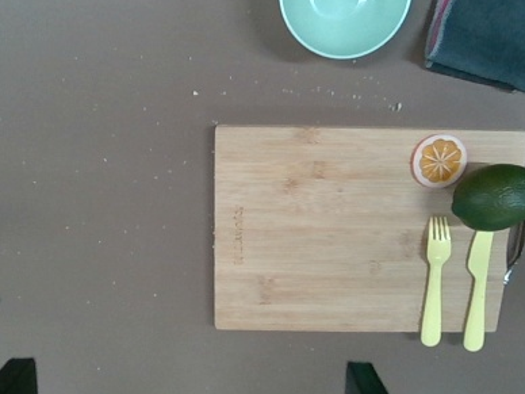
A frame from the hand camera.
depth reading for the cutting board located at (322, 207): 22 inches
the cutting board left-right relation to gripper: right
